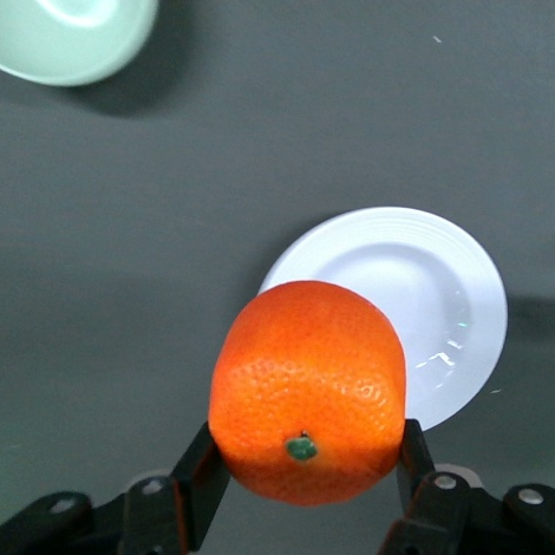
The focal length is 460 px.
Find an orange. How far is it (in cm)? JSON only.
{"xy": [307, 400], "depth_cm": 13.1}
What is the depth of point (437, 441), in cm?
48.7
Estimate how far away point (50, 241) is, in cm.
37.7
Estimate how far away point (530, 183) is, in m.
0.409
